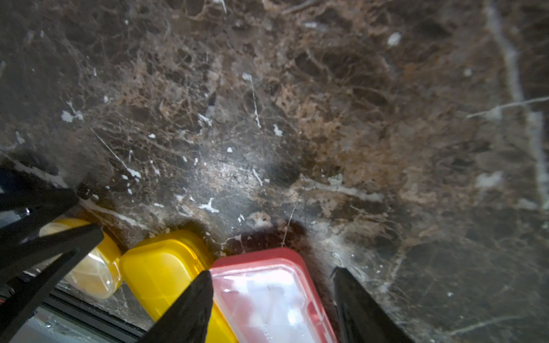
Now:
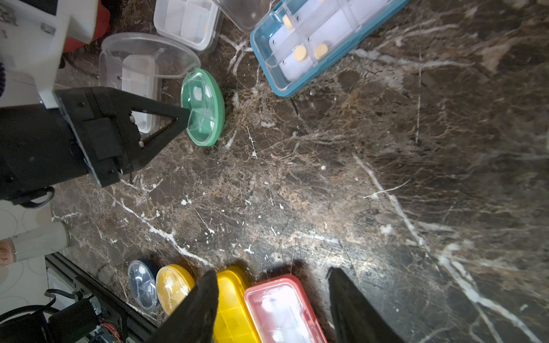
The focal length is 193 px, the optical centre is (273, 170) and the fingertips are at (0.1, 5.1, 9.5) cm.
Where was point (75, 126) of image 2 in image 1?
out of view
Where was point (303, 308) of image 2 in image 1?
[307, 299]
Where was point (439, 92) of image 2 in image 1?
out of view
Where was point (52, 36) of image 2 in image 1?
out of view
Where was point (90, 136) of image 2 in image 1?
out of view
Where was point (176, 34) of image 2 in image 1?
out of view
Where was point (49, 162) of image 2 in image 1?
out of view
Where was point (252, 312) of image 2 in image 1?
[218, 300]
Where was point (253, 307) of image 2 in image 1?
[221, 293]
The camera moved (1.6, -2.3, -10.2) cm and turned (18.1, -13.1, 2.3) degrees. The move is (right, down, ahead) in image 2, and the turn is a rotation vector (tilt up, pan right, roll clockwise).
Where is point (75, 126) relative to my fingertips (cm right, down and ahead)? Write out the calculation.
Same point in image 1: out of view, so can't triangulate
Depth by eye ≈ 13.1 cm
Right of the camera ≈ -13.6 cm
Down from the camera ≈ -2.8 cm
From the fingertips = (right, down, depth) − fingertips = (-13.6, -2.8, 13.1) − (0.1, 5.1, 9.5) = (-13.7, -7.9, 3.6) cm
Would the fingertips close on that exact spot? no
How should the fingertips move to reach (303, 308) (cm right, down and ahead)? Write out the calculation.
Same point in image 1: (307, 299)
Lens distortion: small
Without the rotation = (307, 299) rotated by (-18.1, 13.1, -2.3) degrees = (388, 433)
Disparity in y = 433 − 308 = 125 px
Pixels from centre = 433 − 170 = 263 px
Depth = (focal length × move down − pixels from centre × move ahead) ÷ disparity = (193 × (-2.3) − 263 × (-10.2)) ÷ 125 = (-443.9 − (-2682.6)) ÷ 125 = 2238.7 ÷ 125 = 17.9 cm
Right of the camera ≈ 2.8 cm
Down from the camera ≈ 12.0 cm
From the fingertips = (right, down, depth) − fingertips = (2.8, 12.0, 17.9) − (0.1, 5.1, 9.5) = (2.7, 6.9, 8.4) cm
Would the fingertips close on that exact spot? no
